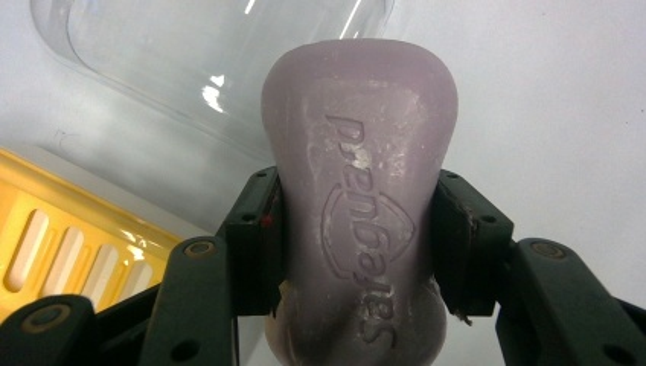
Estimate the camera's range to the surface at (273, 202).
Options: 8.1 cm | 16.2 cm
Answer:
8.1 cm
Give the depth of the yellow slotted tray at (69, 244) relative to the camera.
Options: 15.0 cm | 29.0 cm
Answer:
15.0 cm
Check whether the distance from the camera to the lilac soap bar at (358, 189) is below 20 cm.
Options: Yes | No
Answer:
Yes
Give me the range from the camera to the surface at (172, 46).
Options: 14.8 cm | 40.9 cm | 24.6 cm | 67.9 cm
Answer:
14.8 cm
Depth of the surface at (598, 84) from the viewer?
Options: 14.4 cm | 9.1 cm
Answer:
14.4 cm
